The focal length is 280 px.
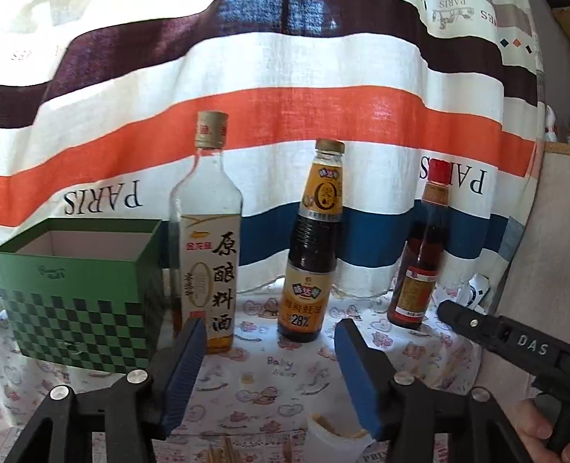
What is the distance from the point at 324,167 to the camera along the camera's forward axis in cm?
29.2

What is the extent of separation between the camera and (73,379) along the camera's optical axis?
22.8 centimetres

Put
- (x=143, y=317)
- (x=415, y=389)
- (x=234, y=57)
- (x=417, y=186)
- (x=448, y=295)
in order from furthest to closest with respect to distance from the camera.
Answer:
(x=448, y=295) → (x=417, y=186) → (x=234, y=57) → (x=143, y=317) → (x=415, y=389)

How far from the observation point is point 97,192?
29.4cm

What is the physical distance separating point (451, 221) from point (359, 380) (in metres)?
0.36

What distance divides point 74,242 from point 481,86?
1.958ft

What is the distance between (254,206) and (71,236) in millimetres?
250

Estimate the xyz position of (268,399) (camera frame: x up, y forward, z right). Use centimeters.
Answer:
(-21.2, 30.7, -1.8)

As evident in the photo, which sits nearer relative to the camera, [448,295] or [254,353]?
[254,353]

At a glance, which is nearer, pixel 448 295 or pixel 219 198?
pixel 219 198

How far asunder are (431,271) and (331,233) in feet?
0.59

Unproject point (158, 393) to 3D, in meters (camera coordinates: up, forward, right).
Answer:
(-0.047, 0.066, -0.037)

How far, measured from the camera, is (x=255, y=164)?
0.970 ft

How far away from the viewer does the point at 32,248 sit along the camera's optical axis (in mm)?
233

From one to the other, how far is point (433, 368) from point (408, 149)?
1.122 ft

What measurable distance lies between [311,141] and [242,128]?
0.09m

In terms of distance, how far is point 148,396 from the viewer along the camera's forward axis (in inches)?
2.53

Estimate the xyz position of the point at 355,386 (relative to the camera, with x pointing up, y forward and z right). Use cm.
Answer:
(-5.5, 8.7, 2.6)

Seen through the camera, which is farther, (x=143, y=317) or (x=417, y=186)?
(x=417, y=186)

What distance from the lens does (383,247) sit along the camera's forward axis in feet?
1.03

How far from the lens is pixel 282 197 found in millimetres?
332

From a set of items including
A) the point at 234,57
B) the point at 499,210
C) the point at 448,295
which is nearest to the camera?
the point at 234,57

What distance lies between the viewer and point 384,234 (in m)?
0.31
